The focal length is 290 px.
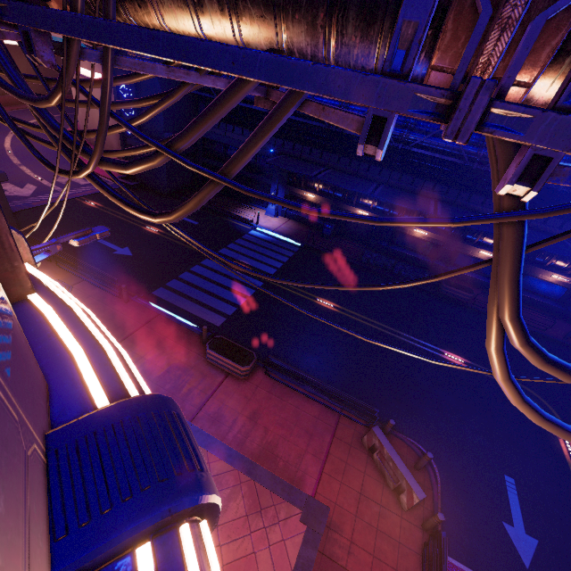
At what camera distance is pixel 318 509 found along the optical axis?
29.9 ft

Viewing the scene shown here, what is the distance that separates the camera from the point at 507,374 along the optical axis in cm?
361

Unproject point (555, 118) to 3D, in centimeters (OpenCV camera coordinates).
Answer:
(164, -102, 174)

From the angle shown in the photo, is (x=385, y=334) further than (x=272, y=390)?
Yes

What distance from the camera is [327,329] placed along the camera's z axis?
16391 millimetres

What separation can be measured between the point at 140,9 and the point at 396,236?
81.5 ft

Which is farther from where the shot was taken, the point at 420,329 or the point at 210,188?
the point at 420,329

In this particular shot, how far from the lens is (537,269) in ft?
70.0

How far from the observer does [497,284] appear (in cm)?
318

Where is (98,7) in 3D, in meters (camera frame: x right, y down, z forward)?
(-2.14, -3.19, 3.28)

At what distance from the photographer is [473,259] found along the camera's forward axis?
23594 mm

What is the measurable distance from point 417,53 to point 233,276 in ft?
57.7

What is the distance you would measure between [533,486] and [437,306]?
1136 cm

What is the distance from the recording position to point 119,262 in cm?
1784

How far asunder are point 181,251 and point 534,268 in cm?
2605

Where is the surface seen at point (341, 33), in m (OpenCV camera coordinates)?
(0.48, -2.16, 2.44)

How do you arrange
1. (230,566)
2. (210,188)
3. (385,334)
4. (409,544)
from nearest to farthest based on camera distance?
1. (210,188)
2. (230,566)
3. (409,544)
4. (385,334)

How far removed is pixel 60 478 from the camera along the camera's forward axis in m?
1.02

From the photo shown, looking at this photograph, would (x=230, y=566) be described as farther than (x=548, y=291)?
No

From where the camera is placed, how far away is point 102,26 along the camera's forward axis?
105 inches

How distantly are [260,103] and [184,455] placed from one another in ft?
15.1

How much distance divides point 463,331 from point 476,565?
499 inches

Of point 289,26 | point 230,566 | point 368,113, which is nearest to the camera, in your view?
point 368,113
